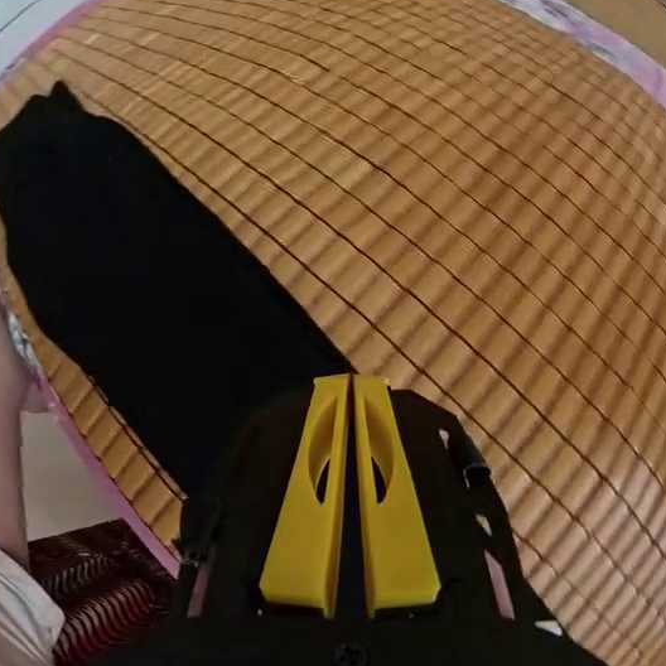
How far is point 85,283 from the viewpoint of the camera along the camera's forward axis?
259mm

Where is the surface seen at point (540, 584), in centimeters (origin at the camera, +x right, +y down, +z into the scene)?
(15.7, 18.6, 19.3)

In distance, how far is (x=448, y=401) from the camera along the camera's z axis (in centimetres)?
24.7

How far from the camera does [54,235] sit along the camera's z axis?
0.276 meters

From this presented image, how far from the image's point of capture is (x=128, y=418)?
0.239 meters

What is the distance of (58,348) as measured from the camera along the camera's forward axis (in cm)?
24.7

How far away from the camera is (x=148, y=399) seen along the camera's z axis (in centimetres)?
24.0

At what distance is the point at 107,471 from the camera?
245mm

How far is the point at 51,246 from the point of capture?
10.75 inches

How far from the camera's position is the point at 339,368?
0.243 m
